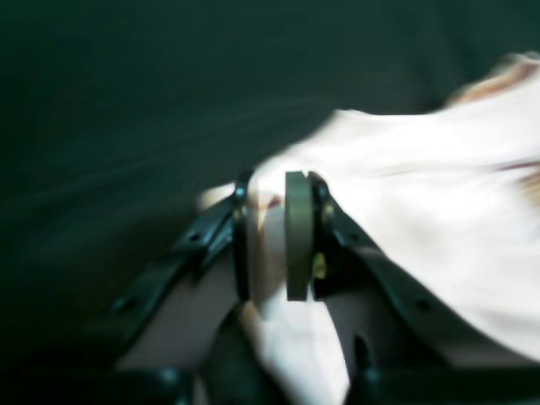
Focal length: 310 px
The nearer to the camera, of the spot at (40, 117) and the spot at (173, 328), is the spot at (173, 328).
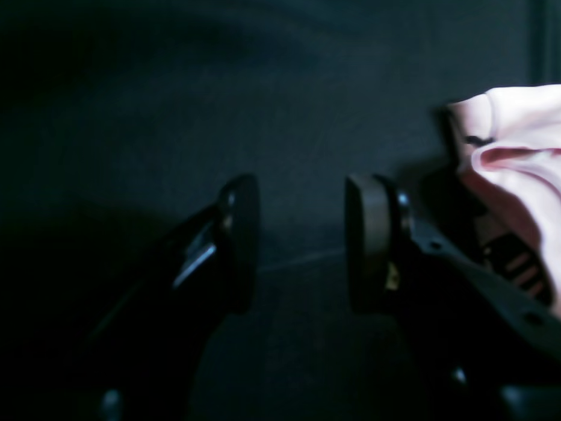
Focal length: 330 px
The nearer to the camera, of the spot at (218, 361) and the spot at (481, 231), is the spot at (218, 361).
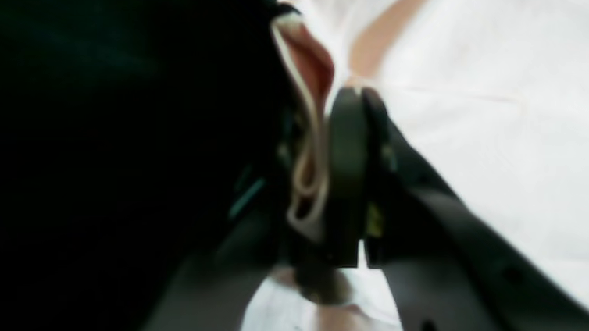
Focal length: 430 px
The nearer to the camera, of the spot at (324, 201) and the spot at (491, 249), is the spot at (491, 249).
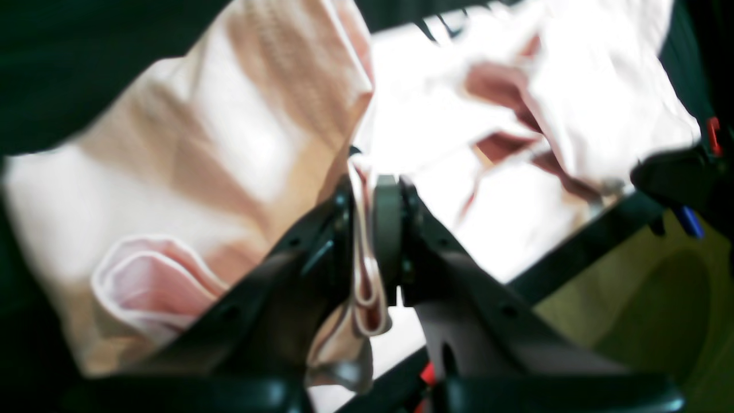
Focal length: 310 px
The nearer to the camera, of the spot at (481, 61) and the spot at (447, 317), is the spot at (447, 317).
